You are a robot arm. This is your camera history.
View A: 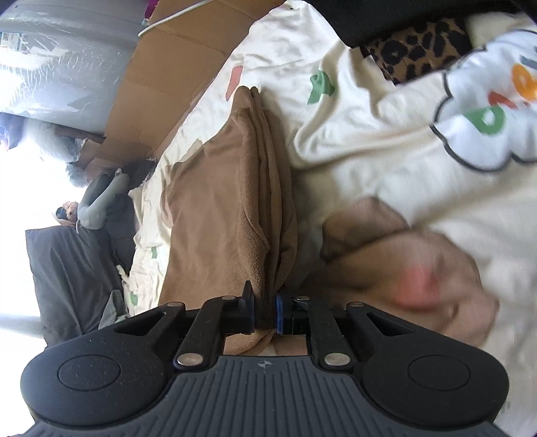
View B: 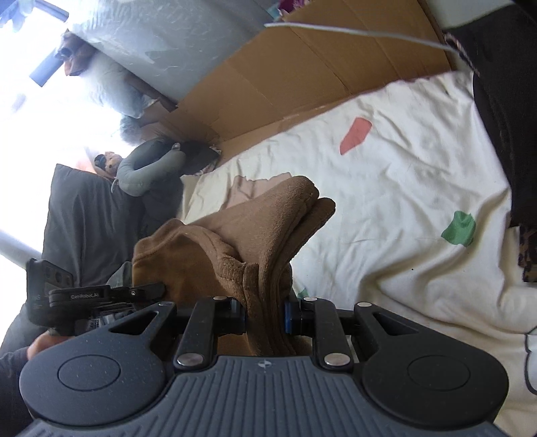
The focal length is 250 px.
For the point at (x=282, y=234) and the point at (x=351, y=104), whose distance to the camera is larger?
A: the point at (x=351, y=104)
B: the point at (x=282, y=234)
A
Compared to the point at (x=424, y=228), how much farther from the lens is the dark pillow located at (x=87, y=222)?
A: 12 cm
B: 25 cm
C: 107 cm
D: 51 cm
D
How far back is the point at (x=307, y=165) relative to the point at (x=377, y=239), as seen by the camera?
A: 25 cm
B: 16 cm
B
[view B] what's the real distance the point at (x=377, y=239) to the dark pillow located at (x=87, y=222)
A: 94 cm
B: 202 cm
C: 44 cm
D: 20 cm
A
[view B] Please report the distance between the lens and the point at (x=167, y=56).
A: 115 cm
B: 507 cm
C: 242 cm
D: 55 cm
D
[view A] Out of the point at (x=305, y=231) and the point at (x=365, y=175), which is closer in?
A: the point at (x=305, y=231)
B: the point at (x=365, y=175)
B
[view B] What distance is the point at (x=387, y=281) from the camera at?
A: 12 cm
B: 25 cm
B
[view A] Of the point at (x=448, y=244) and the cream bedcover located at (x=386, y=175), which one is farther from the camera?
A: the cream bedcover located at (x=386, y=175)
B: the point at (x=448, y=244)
A
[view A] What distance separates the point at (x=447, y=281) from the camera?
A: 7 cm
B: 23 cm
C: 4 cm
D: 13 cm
D
